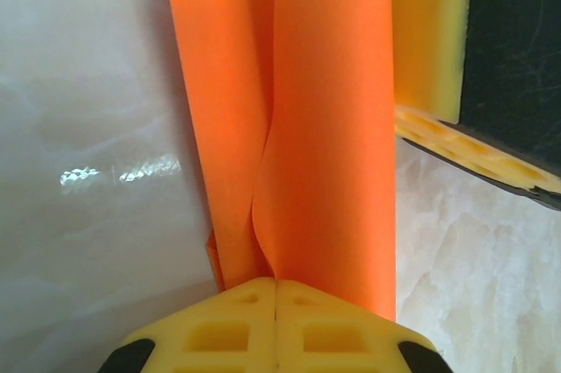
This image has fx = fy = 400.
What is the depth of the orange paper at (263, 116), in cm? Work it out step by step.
True size ≈ 4.1 cm
Edge pixels: (192, 118), (391, 113)
Apparent size = √((391 - 192)² + (118 - 113)²) = 199 px
Distance from the camera = focal length × true size / apparent size = 400 × 4.1 / 199 = 8.2 cm
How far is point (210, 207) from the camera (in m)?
0.087
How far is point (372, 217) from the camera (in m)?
0.079
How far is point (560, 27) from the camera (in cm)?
6.6
